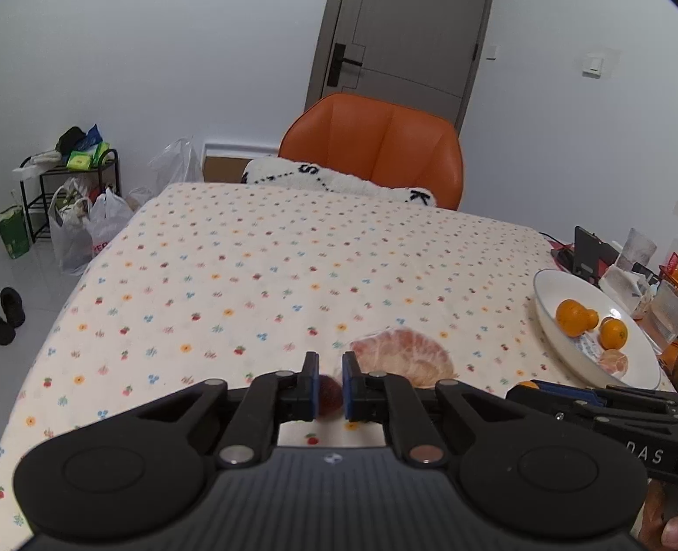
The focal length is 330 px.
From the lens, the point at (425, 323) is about 276 mm away.
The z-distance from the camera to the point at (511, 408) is 76 mm.
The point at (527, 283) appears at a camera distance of 388 mm.
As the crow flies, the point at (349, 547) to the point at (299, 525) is 9 mm.
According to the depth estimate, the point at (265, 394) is 91 mm from the camera.
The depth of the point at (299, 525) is 40 mm.
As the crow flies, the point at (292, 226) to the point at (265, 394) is 306 mm.
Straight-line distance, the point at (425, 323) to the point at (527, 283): 215 mm.
